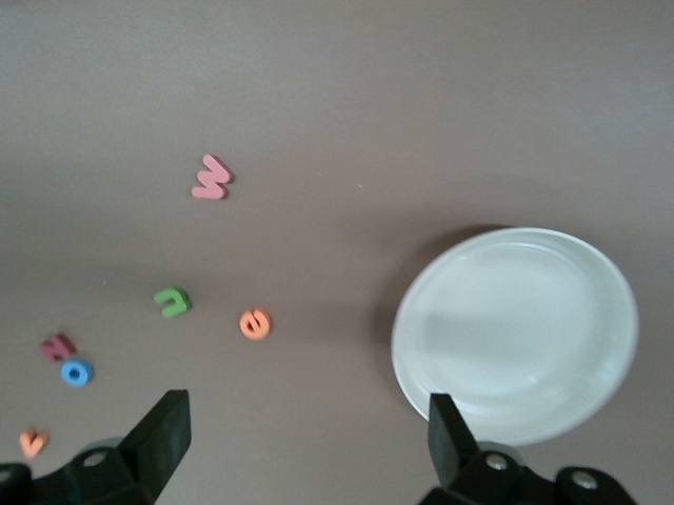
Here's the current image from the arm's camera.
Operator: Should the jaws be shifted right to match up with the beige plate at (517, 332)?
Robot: Yes
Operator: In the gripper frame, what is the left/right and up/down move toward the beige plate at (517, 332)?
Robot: 168 mm right / 31 mm down
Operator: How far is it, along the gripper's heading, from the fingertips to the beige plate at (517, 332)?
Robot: ~187 mm
